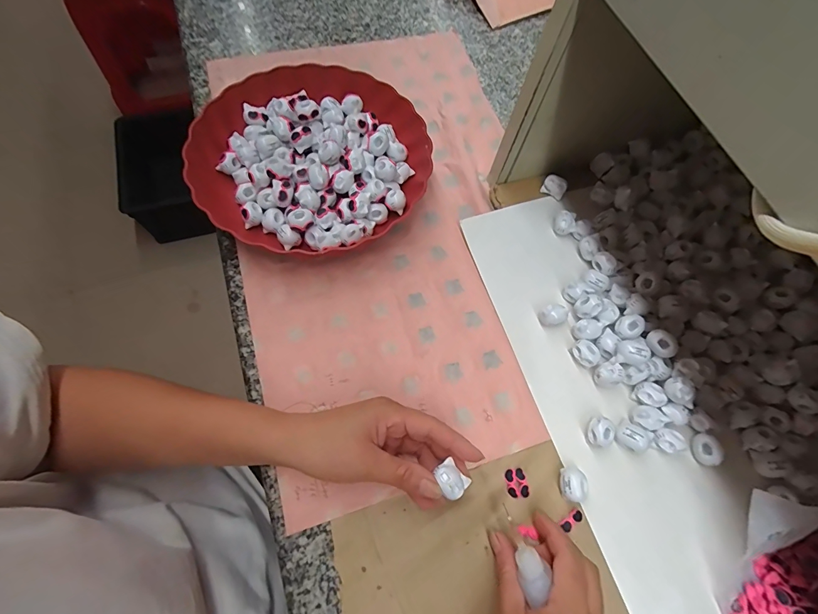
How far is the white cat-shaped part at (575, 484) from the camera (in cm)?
31.6
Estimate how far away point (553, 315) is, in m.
0.349
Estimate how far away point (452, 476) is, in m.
0.270
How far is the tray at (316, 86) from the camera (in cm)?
41.4
